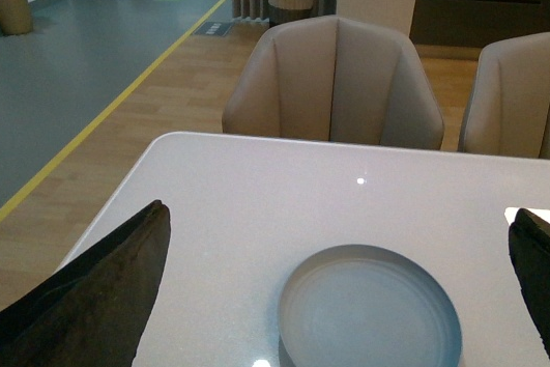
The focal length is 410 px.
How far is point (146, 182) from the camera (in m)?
0.693
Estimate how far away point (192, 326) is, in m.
0.460
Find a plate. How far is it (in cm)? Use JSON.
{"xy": [364, 311], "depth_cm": 46.8}
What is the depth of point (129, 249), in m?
0.080
